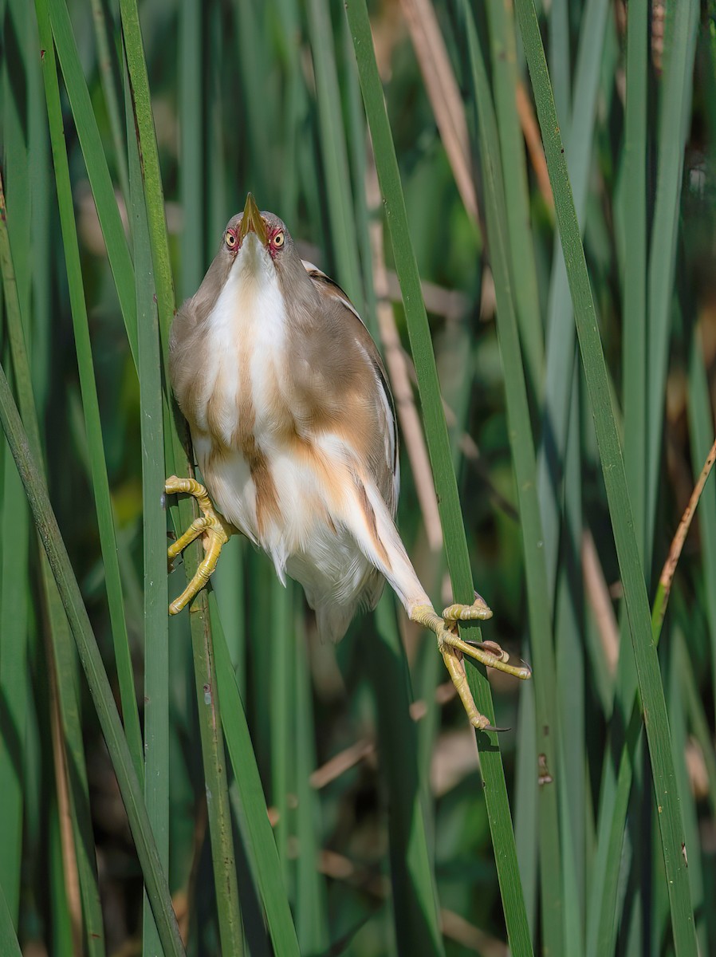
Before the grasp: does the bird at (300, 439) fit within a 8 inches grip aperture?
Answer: yep
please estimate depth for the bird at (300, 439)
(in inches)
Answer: 25.6
